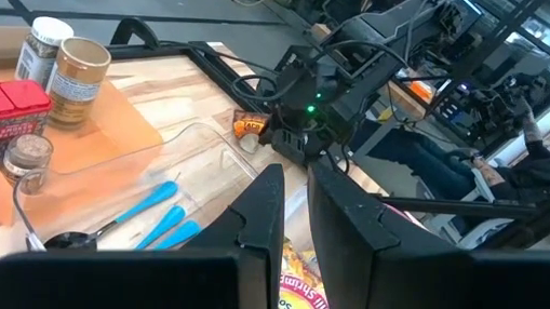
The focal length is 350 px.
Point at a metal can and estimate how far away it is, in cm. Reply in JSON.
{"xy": [84, 58], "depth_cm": 42.7}
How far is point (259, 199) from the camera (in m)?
0.079
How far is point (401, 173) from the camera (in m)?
2.316
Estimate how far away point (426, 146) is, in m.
2.175
